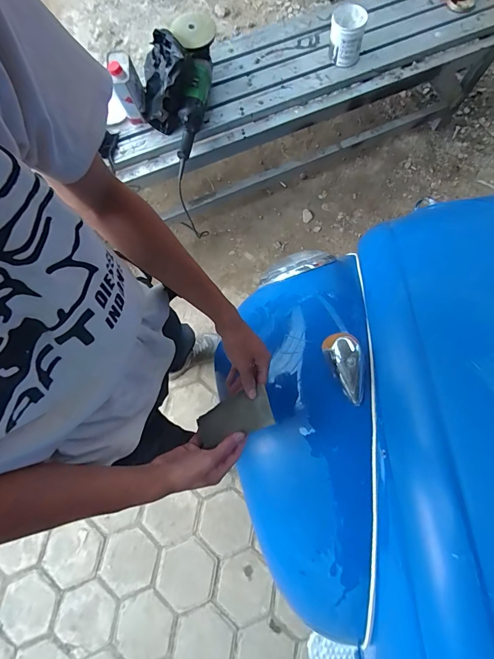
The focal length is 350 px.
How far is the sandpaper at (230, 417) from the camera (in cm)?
53.5
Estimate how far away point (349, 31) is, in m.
1.12
